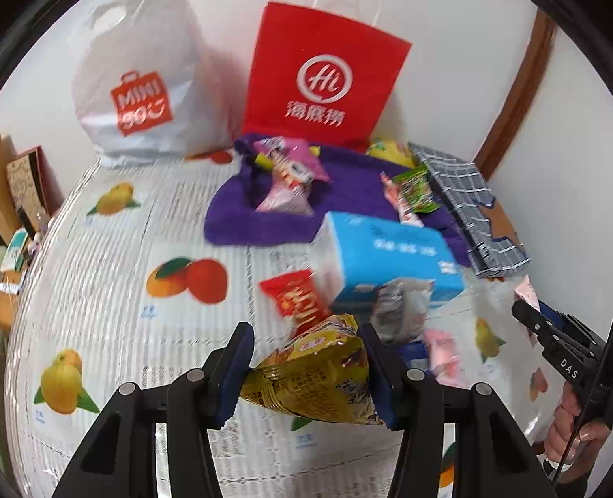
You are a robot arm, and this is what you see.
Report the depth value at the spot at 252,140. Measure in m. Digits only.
0.351
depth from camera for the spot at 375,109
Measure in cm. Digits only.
35.8
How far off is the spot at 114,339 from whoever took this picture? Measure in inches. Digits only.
6.0
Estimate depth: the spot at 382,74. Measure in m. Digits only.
0.304
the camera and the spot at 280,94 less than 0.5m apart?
Yes.
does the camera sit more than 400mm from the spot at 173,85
No.
